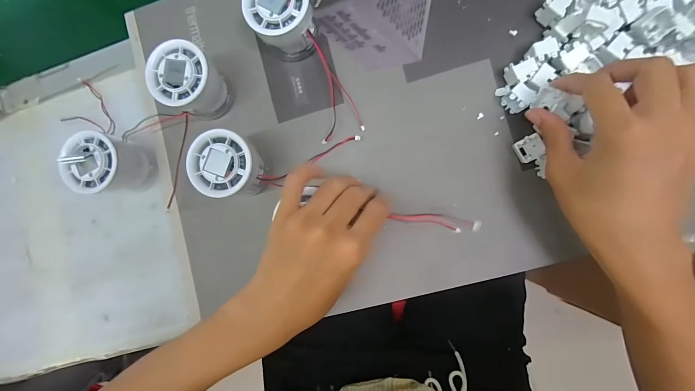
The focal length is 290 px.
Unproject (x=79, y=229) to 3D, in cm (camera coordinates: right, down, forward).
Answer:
(-29.7, 3.8, 32.4)

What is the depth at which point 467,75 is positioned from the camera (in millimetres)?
274

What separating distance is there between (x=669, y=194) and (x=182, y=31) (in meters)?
0.435

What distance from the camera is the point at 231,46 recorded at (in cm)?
31.3

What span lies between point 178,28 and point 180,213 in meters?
0.198

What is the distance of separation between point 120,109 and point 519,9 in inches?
16.69

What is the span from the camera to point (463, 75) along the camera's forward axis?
275 mm

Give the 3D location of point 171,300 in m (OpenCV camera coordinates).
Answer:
(-0.187, 0.111, 0.309)

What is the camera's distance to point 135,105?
33.4 cm

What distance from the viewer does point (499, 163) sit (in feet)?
0.894

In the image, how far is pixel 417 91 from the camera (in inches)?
11.14

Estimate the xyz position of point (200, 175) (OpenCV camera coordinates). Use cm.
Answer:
(-12.6, -1.7, 25.1)

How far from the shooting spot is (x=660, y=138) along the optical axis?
17.4 cm

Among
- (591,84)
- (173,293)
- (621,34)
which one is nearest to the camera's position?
(591,84)

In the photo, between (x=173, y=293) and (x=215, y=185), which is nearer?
(x=215, y=185)

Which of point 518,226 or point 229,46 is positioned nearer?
point 518,226

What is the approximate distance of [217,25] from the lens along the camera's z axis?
1.025ft

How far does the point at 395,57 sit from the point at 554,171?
0.171 metres

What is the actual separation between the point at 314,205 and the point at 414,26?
0.207 metres

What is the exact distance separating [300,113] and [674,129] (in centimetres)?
27.4

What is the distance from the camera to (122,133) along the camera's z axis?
316 mm

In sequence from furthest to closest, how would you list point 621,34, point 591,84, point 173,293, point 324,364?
point 324,364 → point 173,293 → point 621,34 → point 591,84

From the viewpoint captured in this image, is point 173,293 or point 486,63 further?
point 173,293
